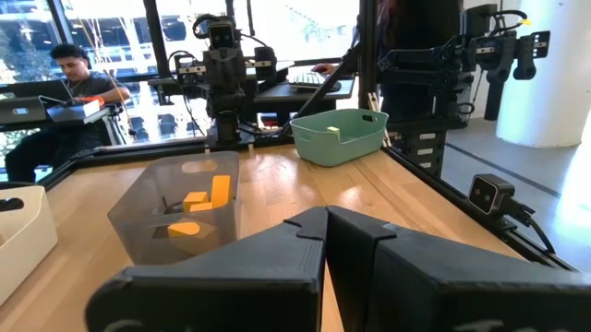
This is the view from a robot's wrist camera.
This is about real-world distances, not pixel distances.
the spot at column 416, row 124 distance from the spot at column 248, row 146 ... 453 mm
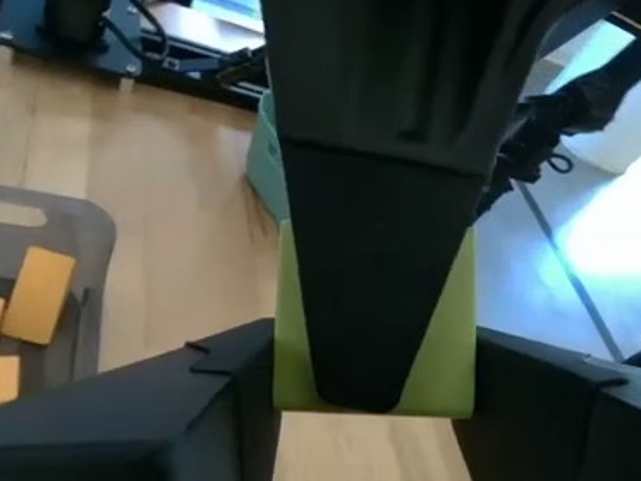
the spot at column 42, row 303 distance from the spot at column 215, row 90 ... 349 mm
